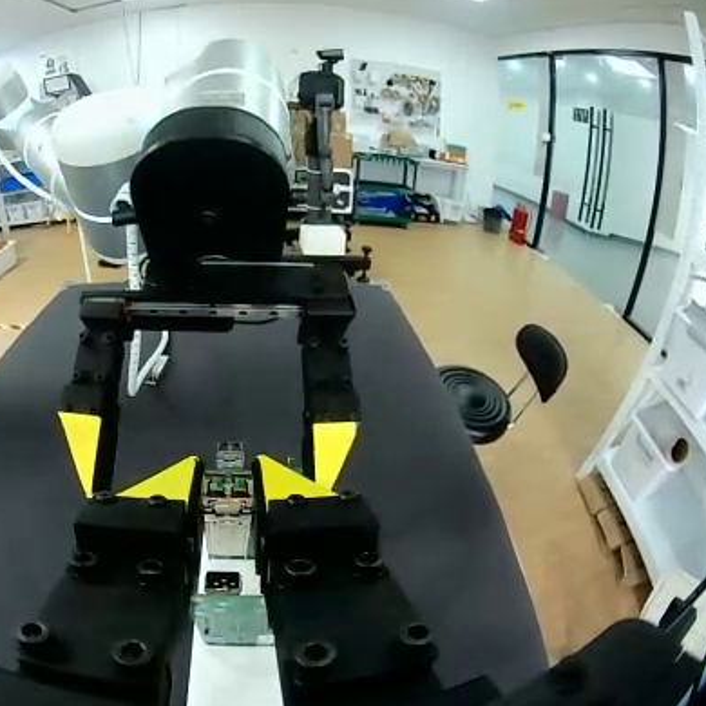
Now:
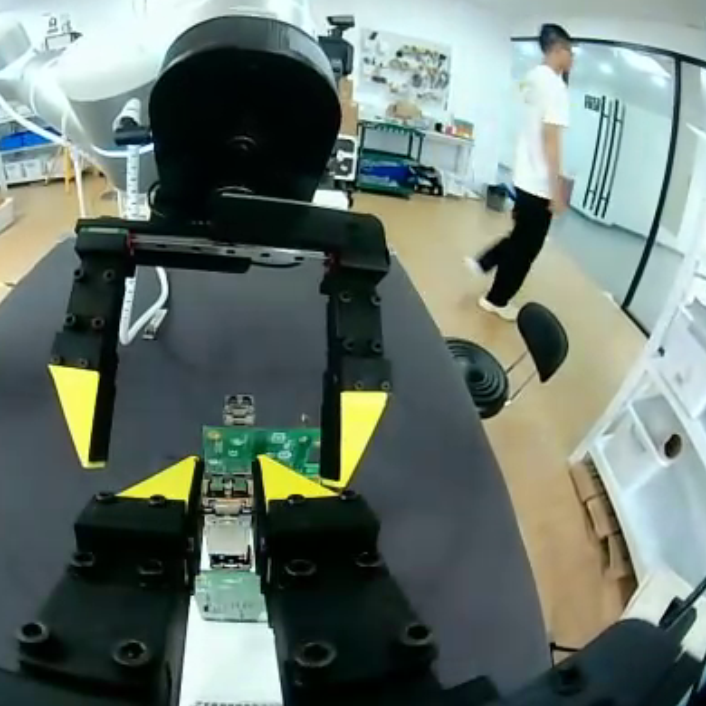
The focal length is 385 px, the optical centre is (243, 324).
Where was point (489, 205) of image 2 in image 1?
[486, 228]
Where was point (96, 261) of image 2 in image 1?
[97, 326]
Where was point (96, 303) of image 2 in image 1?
[98, 360]
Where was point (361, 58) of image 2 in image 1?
[352, 90]
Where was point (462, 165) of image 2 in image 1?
[457, 190]
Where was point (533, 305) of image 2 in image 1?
[530, 326]
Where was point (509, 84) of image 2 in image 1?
[499, 104]
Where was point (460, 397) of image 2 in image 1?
[451, 423]
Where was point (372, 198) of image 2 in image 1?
[369, 229]
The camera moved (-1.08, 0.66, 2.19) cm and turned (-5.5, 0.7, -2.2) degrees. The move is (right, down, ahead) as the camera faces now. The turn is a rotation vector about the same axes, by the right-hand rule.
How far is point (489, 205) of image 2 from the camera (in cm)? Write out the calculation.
Match in image 1: (486, 228)
Lens distortion: too large to triangulate
Depth by eye ≈ 363.6 cm
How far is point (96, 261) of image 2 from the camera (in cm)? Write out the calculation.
Match in image 1: (97, 326)
Lens distortion: too large to triangulate
Depth by eye ≈ 15.2 cm
